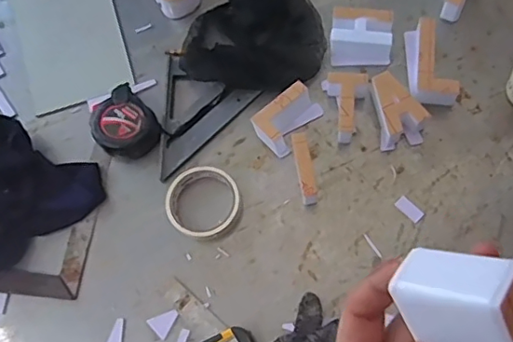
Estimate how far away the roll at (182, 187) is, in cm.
68.1
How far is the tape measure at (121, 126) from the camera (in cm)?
71.8
